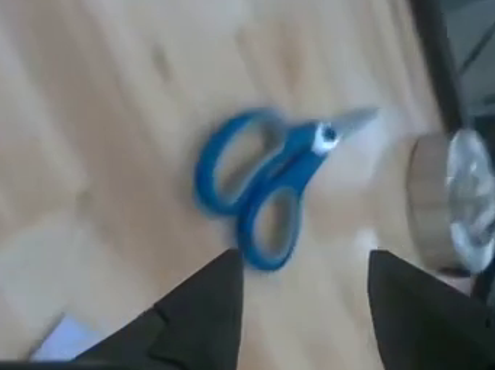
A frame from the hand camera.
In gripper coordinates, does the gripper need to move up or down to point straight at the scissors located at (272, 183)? down
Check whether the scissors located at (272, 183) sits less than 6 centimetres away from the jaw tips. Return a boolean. false
